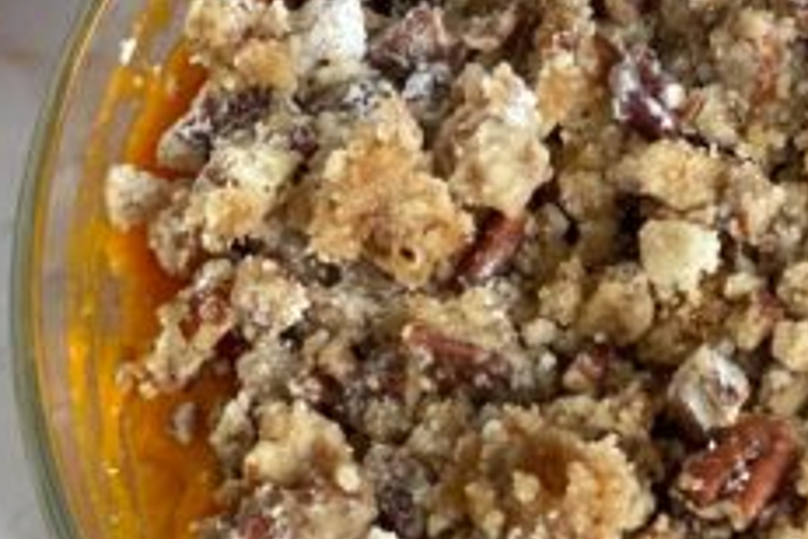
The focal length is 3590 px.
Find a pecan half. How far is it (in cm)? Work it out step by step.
Pixel: (739, 470)
Opposite edges: (690, 509), (788, 428)
Size in the image = √((788 - 690)² + (509 - 428)²) = 127 px
Actual size ≈ 1.9 cm
Depth = focal length × actual size / size in the image = 3590 × 1.9 / 127 = 53.7 cm
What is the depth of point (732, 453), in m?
0.527
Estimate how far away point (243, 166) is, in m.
0.558
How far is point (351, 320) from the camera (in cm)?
55.4
